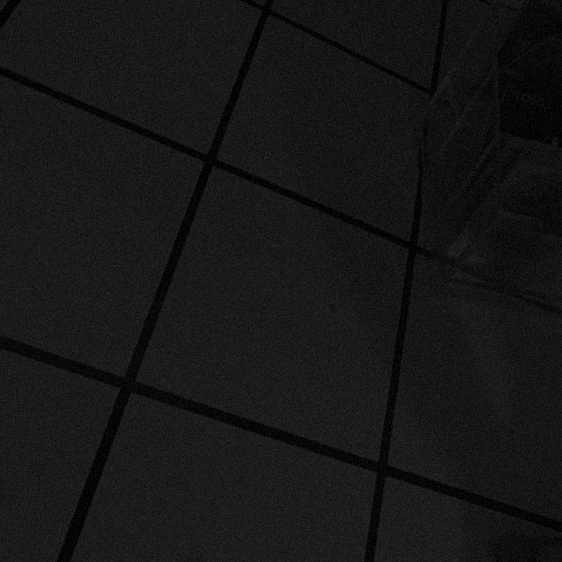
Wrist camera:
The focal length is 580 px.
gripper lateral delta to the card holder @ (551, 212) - 12 cm to the right
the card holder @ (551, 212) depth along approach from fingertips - 16 cm
